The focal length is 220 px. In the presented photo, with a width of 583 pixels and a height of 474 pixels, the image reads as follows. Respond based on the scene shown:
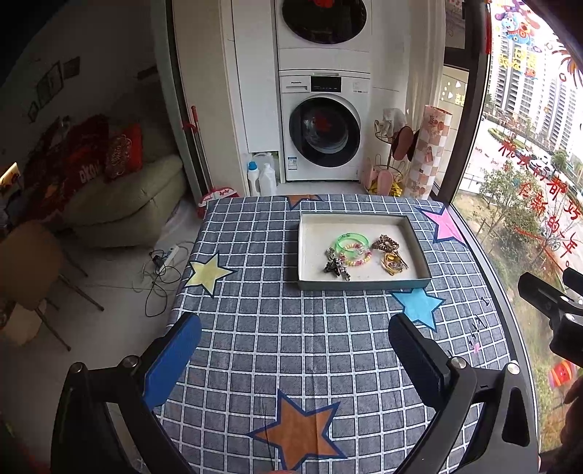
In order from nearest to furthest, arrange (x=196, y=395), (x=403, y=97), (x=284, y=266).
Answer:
(x=196, y=395)
(x=284, y=266)
(x=403, y=97)

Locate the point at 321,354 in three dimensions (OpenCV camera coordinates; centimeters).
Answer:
(4.8, 18.4, 36.1)

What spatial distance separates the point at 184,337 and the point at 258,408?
0.300 m

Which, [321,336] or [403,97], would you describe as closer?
[321,336]

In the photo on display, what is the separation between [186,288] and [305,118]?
4.152 feet

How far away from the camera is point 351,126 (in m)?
1.172

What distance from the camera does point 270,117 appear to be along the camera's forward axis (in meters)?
1.330

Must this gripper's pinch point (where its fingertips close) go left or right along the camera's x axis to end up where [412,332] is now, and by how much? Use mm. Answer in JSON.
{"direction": "right", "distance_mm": 55}

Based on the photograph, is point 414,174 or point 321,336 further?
point 414,174

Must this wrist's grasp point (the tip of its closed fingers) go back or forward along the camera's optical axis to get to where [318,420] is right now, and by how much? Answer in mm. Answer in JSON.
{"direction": "forward", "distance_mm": 151}

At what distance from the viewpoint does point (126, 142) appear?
1.123 m

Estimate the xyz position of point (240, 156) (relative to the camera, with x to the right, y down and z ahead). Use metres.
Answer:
(-0.325, -0.567, 1.264)

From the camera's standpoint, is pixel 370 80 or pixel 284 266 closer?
pixel 284 266

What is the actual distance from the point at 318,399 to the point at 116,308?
130.5 cm

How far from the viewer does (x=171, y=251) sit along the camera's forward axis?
4.110 ft

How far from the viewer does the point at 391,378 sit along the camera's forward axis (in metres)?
0.317

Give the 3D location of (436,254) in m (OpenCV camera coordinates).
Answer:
(0.364, 0.014, 0.493)

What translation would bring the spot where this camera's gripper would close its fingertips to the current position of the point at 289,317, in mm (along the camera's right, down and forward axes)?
(-8, 95, 282)

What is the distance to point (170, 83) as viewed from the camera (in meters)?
0.839

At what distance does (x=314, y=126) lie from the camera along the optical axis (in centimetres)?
129.1

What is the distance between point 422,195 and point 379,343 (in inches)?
45.09

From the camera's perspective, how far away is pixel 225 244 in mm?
550

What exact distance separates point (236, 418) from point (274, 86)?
1575 millimetres

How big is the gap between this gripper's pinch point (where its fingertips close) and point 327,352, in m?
0.281

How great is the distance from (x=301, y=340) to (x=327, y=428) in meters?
0.169

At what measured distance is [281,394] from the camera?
1.031 ft

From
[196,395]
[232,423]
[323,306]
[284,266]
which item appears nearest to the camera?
[232,423]
